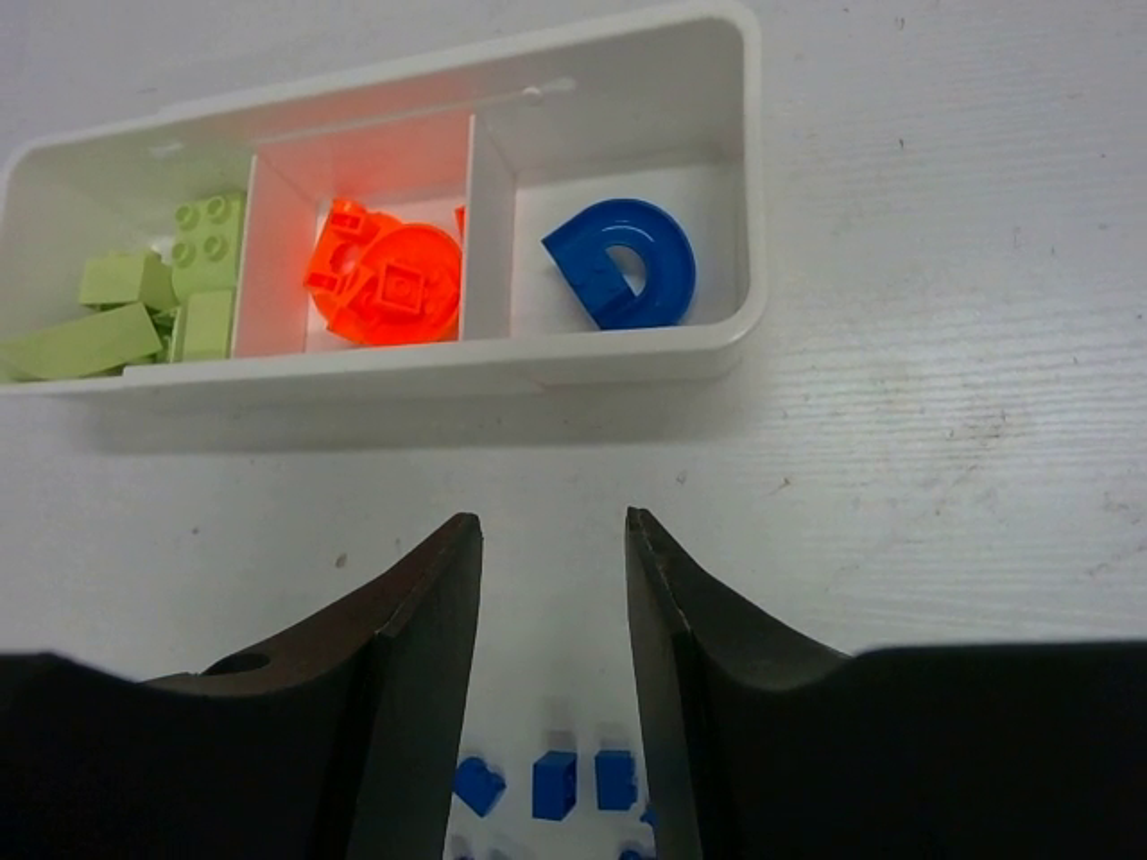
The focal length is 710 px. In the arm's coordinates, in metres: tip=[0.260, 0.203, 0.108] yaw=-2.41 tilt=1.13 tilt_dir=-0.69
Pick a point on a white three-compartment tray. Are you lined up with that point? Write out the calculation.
White three-compartment tray: at (534, 126)
Going straight down, the gripper lands at: (643, 552)
Gap right in the image: about -0.023 m
Gap up in the image: about 0.136 m
Image right, in the arm's axes = (cos(yaw), sin(yaw)) = (cos(-2.41), sin(-2.41)) = (-0.744, -0.668)
Image up, in the arm's axes = (-sin(yaw), cos(yaw)) = (0.668, -0.744)
Move = gap right * image right + gap up * image up = -0.023 * (-0.744, -0.668) + 0.136 * (0.668, -0.744) = (0.108, -0.086) m
Goal = tip + move = (0.260, 0.203) + (0.108, -0.086) = (0.368, 0.117) m
Distance to move = sqrt(0.108^2 + (-0.086)^2) = 0.138 m
Lined up (within 0.02 m)? 0.138 >= 0.02, so no
